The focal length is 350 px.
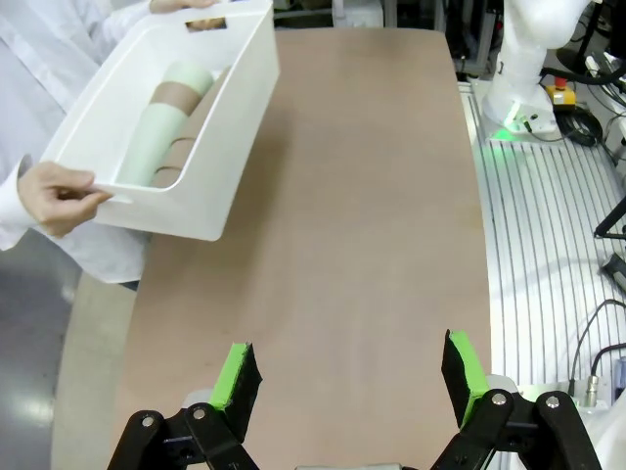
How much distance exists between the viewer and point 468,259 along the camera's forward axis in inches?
21.22

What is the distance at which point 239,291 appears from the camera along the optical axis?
569mm

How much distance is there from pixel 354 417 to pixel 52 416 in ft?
6.055

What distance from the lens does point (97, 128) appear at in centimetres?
43.1

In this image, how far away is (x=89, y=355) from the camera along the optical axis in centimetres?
150.7

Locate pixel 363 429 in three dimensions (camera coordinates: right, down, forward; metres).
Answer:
(0.070, 0.264, 0.448)

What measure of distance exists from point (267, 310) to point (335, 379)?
5.91 inches

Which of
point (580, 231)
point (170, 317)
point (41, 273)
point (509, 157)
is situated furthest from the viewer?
point (41, 273)

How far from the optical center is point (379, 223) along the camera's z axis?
0.590m

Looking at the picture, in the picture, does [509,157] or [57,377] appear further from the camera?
[57,377]

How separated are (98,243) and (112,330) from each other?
120.3 cm

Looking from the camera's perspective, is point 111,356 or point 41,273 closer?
point 111,356

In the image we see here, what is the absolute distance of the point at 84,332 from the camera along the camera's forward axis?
5.156ft

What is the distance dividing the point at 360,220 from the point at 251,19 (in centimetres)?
37.4

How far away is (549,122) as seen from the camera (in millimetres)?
785

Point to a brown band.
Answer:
(177, 95)

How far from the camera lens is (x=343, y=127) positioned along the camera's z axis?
69.6 cm

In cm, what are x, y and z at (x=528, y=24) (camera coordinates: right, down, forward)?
(42.4, -42.6, 51.4)
